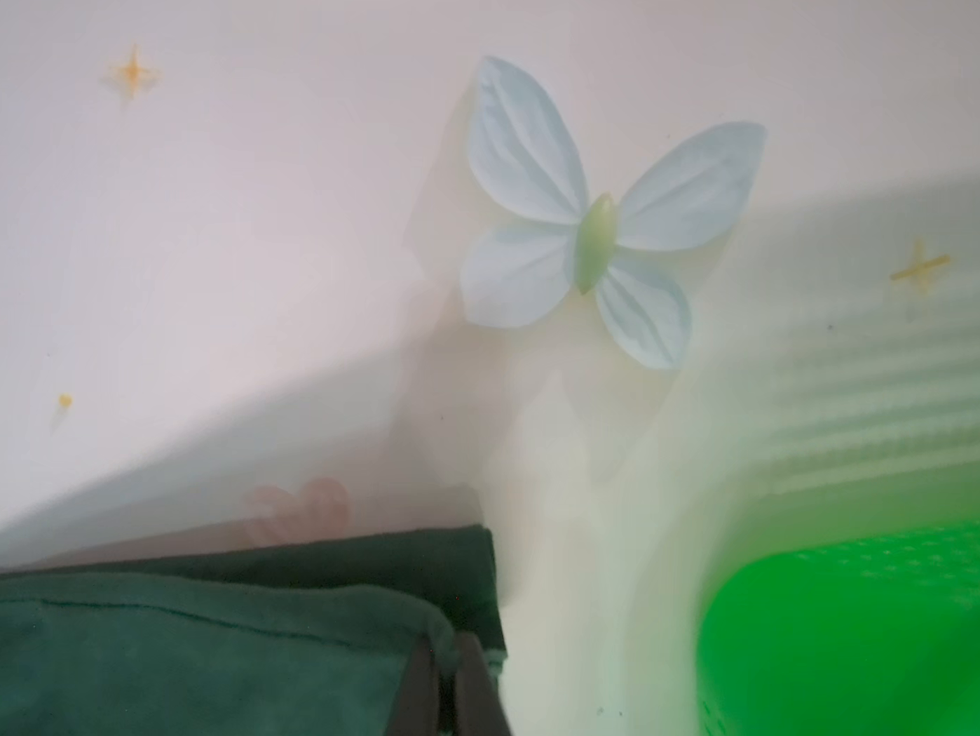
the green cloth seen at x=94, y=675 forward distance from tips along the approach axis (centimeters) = 4
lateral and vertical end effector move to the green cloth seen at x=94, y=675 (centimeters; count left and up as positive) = [12, -6]
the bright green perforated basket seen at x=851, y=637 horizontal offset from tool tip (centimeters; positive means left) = -11
